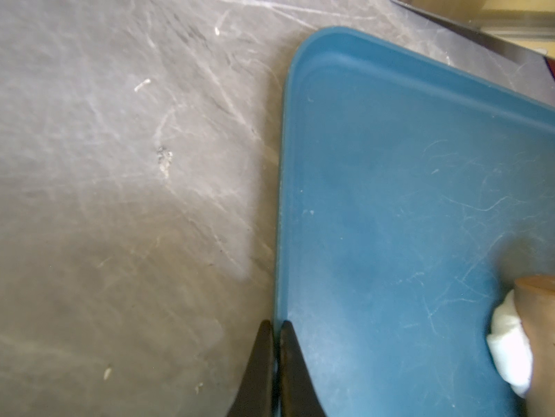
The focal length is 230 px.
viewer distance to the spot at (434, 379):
12.5 centimetres.
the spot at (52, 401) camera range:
7.5 centimetres.
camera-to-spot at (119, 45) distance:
8.6 centimetres.
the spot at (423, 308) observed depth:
12.5 centimetres.
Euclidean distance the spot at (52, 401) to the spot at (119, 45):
11.8 centimetres.
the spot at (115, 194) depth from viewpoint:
8.3 centimetres.
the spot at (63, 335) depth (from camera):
7.6 centimetres.
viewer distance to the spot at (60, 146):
7.8 centimetres.
